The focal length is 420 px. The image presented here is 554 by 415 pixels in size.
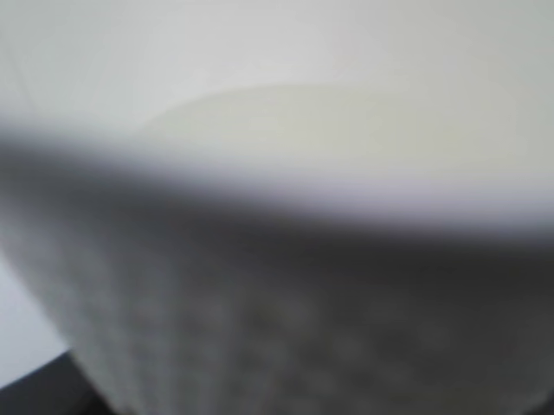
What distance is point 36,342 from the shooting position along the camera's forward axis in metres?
0.213
